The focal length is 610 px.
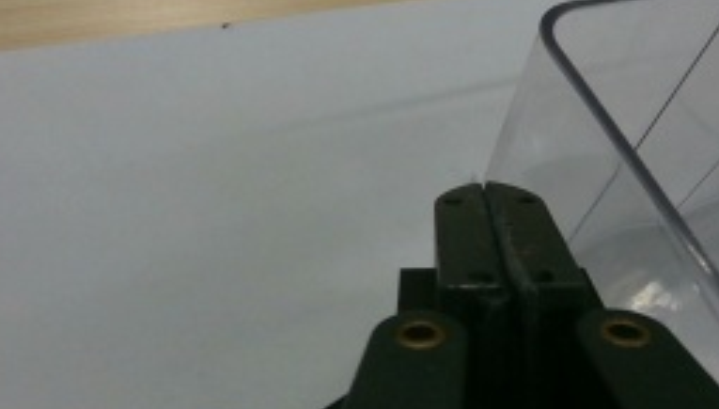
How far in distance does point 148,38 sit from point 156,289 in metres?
0.097

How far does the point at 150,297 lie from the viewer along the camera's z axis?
16.7 cm

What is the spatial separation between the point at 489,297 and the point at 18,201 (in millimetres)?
152

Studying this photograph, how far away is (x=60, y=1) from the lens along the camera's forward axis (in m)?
0.256

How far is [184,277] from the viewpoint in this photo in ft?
0.559

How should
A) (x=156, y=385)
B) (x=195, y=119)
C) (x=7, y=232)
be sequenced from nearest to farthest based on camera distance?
(x=156, y=385) → (x=7, y=232) → (x=195, y=119)

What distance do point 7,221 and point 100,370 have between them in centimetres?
5.2

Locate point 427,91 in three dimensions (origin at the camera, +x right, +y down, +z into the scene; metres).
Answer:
(0.024, -0.040, 0.214)

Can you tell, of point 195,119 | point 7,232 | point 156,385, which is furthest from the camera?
point 195,119

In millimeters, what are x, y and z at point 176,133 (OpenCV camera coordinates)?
(-56, -22, 196)

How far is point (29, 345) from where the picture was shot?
15.9 centimetres

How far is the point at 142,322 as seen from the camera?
0.163 metres

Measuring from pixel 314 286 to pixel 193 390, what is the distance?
0.039m

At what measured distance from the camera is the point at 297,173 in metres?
0.190

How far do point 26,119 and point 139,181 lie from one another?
0.138ft

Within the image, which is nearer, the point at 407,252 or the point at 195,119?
the point at 407,252

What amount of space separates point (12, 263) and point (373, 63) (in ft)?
0.412

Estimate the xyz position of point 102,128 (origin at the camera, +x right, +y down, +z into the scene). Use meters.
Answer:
(-0.077, -0.023, 0.196)

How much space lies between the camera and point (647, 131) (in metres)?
0.170

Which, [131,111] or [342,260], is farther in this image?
[131,111]

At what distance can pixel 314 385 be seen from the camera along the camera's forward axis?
6.15 inches

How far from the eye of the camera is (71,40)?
245 millimetres

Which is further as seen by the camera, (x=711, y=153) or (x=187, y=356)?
(x=711, y=153)
